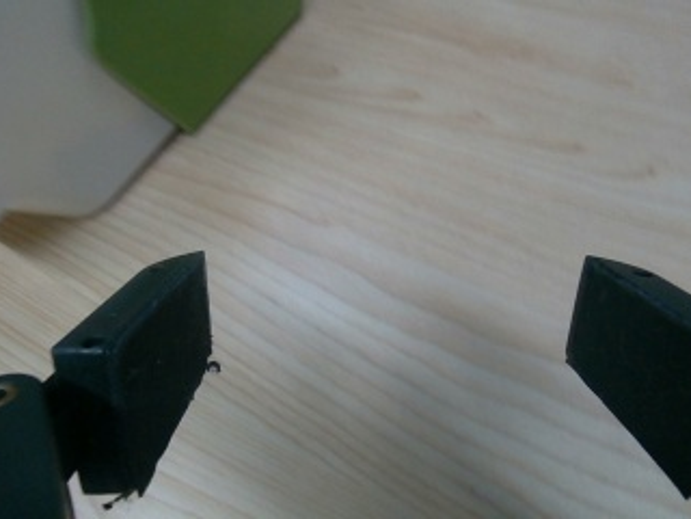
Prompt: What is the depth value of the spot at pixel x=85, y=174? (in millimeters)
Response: 196 millimeters.

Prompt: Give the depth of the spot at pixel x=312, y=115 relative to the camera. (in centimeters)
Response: 24.3 centimeters.

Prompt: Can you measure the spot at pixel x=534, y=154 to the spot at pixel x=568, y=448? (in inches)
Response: 5.2 inches.

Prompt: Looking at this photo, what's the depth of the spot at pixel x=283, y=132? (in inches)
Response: 9.3 inches.

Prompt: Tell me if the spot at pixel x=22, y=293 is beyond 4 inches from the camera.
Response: Yes.

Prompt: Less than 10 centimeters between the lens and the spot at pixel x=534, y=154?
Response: No.

